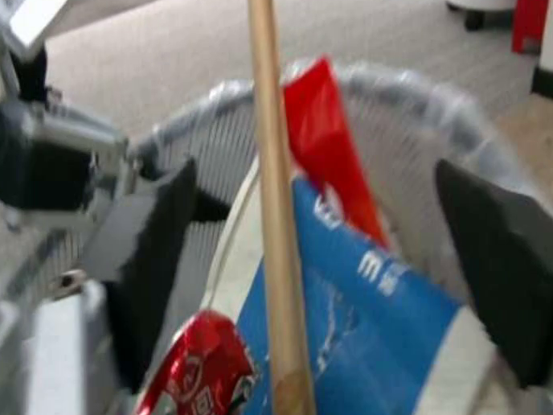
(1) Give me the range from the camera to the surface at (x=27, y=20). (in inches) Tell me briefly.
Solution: From where the picture was taken, the surface at (x=27, y=20) is about 7.0 inches away.
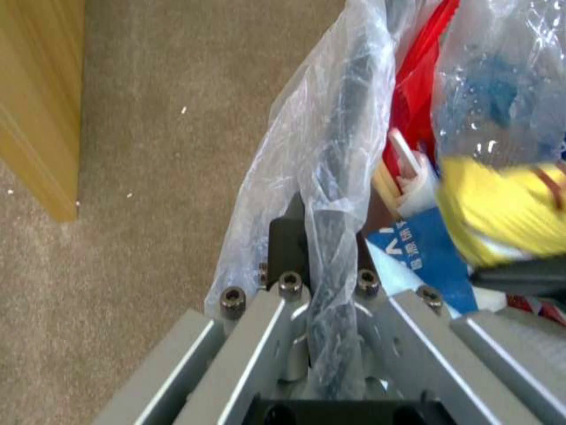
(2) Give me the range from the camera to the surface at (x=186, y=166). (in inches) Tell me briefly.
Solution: From where the picture was taken, the surface at (x=186, y=166) is about 19.4 inches away.
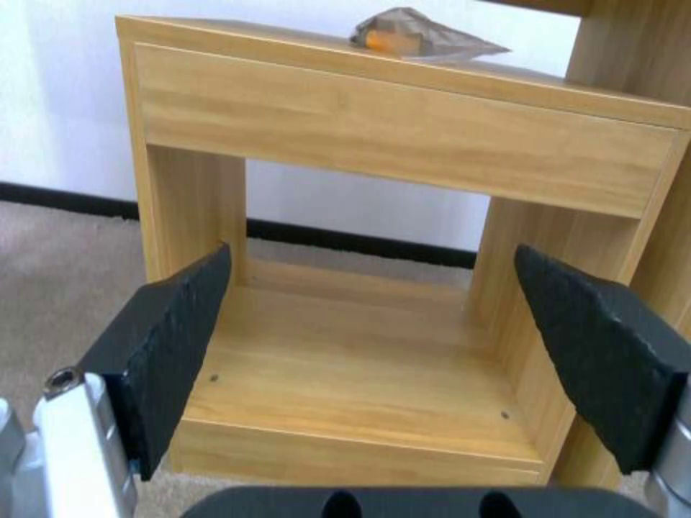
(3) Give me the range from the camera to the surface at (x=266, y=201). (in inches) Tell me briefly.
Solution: From where the picture was taken, the surface at (x=266, y=201) is about 43.2 inches away.
